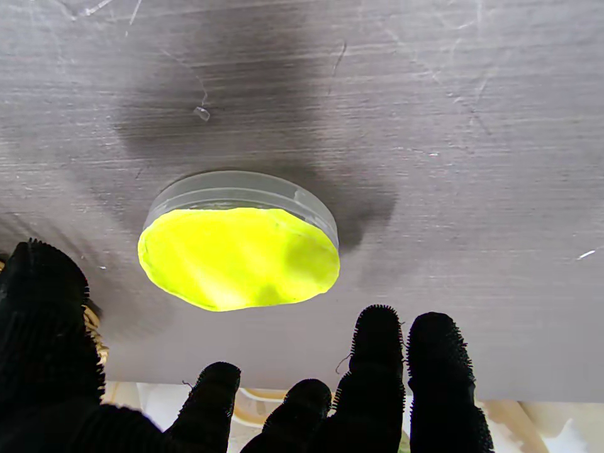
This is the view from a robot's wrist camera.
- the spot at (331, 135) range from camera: 5 inches
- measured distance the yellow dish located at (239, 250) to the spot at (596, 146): 5 inches
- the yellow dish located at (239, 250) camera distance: 6 inches
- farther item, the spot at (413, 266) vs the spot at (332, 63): the spot at (413, 266)
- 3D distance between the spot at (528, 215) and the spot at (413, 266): 2 inches
